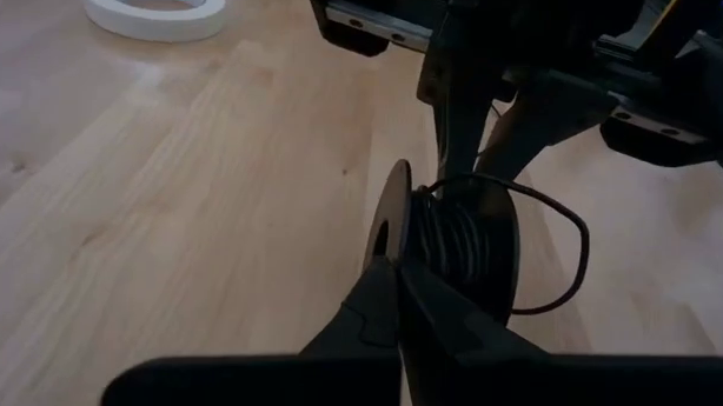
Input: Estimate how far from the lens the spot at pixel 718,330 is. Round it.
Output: Around 24 centimetres.
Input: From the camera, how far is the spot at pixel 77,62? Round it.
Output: It's roughly 27 centimetres from the lens.
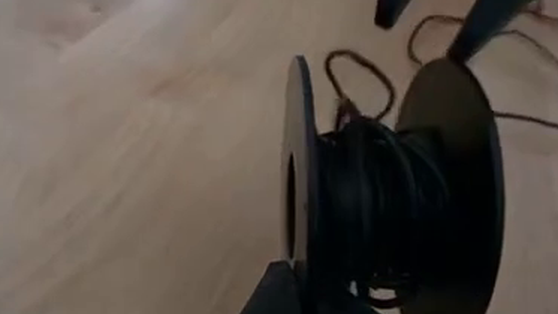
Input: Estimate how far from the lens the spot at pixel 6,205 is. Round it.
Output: Around 15 centimetres.
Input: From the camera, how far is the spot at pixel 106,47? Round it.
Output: It's roughly 21 centimetres from the lens.
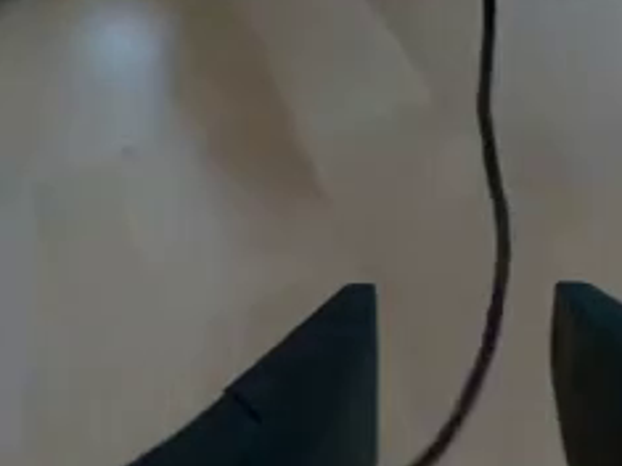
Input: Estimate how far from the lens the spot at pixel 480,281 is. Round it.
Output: Around 20 centimetres.
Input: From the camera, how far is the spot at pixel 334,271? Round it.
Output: It's roughly 22 centimetres from the lens.
